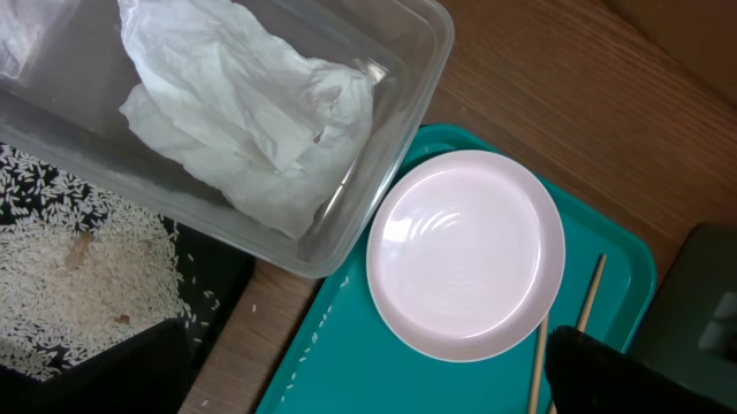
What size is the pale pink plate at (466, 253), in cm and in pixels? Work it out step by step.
Real size ≈ 19.2 cm
Edges: (466, 151), (466, 360)
Apparent size = 360 − 151 = 209 px
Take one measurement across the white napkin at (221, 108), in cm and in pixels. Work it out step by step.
Real size ≈ 12.0 cm
Edges: (188, 169), (264, 30)
Apparent size = √((264 − 188)² + (169 − 30)²) = 158 px
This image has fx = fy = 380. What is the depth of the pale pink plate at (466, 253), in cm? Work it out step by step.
Depth = focal length × real size ÷ apparent size = 380 × 19.2 ÷ 209 = 34.9 cm
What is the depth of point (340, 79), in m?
0.296
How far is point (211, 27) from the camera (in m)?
0.254
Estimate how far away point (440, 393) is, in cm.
35.2
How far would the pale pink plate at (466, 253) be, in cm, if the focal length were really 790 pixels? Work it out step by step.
Depth = focal length × real size ÷ apparent size = 790 × 19.2 ÷ 209 = 72.6 cm
